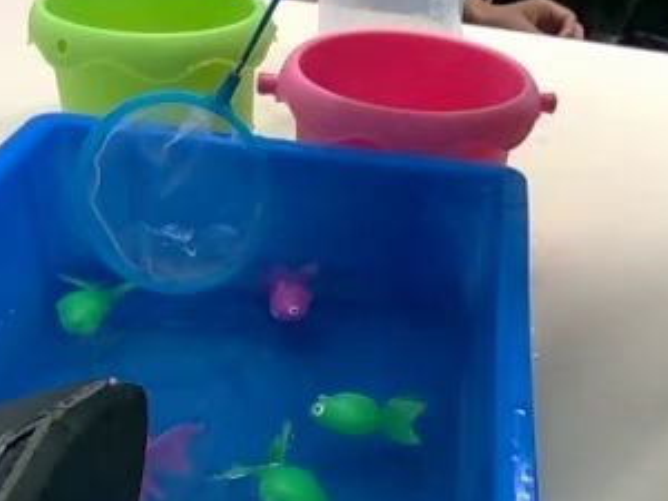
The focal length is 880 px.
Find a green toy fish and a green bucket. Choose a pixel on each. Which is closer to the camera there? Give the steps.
Green toy fish: at (348, 413), depth: about 27.6 cm
Green bucket: at (101, 56), depth: about 35.4 cm
Comparison: 27.6 < 35.4
Closer to the camera: green toy fish
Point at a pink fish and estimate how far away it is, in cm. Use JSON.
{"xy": [288, 283], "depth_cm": 33.3}
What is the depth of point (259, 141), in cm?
31.5
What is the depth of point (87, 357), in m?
0.30
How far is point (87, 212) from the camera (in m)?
0.32
